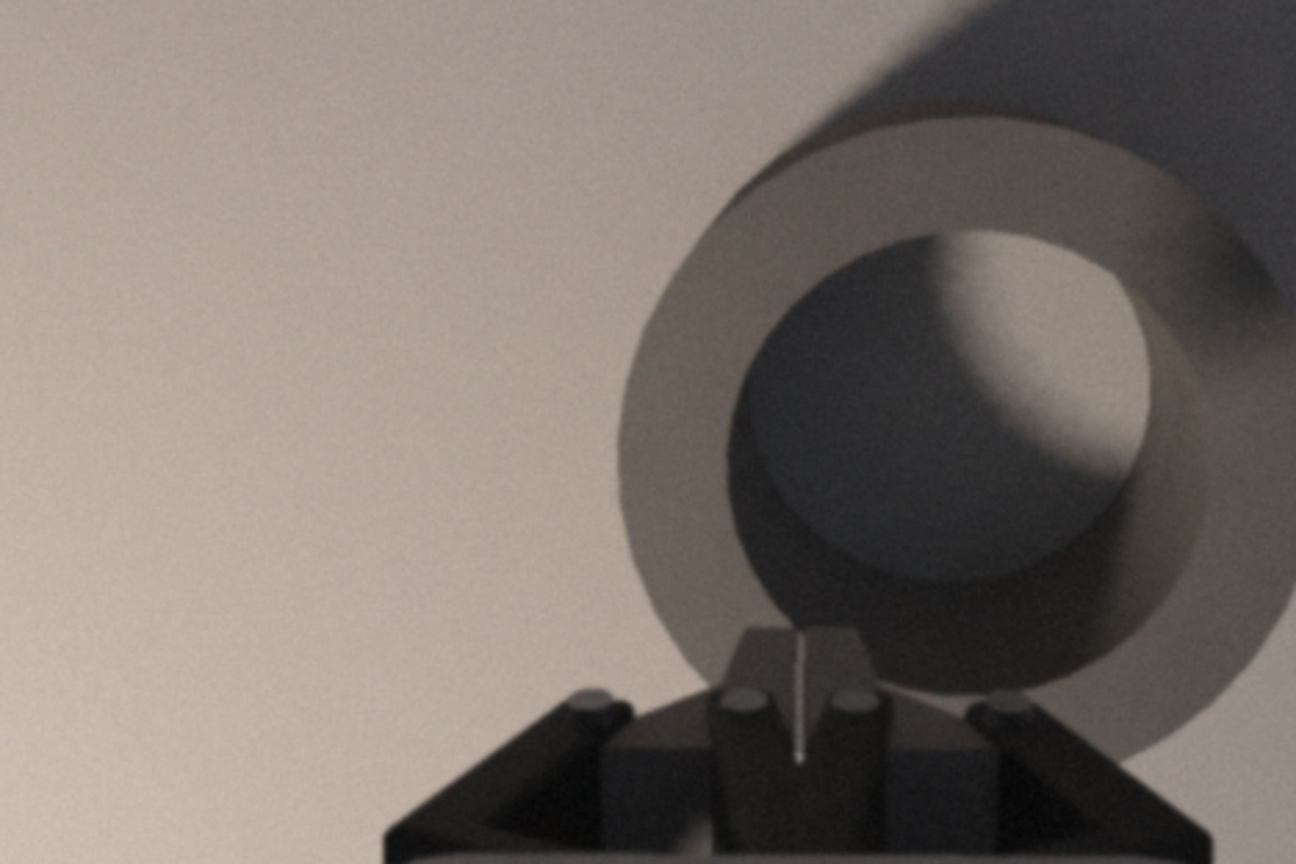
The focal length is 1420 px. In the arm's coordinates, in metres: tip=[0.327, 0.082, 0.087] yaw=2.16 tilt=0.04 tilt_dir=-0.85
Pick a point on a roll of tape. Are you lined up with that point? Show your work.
Roll of tape: at (1089, 602)
Where the gripper would land: (823, 436)
Gap right in the image ≈ 0.047 m
Gap up in the image ≈ -0.020 m
Image right, in the arm's axes = (cos(yaw), sin(yaw)) = (cos(2.16), sin(2.16)) = (-0.556, 0.831)
Image up, in the arm's axes = (-sin(yaw), cos(yaw)) = (-0.831, -0.556)
Move = gap right * image right + gap up * image up = 0.047 * (-0.556, 0.831) + (-0.020) * (-0.831, -0.556) = (-0.010, 0.050) m
Goal = tip + move = (0.327, 0.082) + (-0.010, 0.050) = (0.317, 0.132) m
Distance to move = sqrt((-0.010)^2 + 0.050^2) = 0.051 m
Lined up (within 0.02 m)? 0.051 >= 0.02, so no
